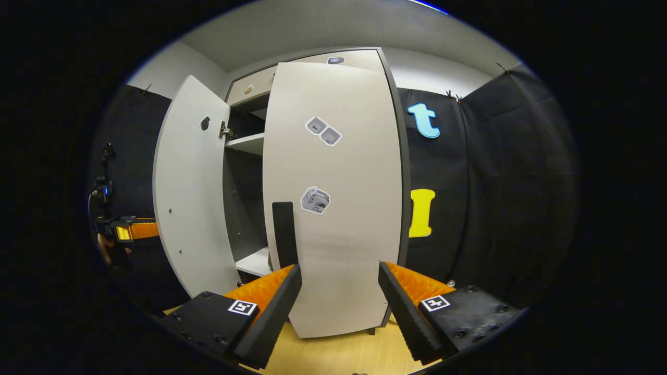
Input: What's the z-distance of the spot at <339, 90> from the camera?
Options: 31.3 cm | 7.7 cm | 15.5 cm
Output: 31.3 cm
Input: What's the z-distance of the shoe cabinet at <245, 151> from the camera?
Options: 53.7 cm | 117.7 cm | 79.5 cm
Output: 53.7 cm
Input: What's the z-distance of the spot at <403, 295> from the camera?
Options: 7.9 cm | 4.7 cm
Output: 7.9 cm
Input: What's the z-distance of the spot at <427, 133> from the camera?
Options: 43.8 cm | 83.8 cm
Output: 83.8 cm
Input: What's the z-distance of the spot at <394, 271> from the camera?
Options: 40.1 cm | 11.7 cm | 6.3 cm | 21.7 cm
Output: 11.7 cm
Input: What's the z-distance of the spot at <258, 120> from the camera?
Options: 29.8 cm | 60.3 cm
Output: 60.3 cm
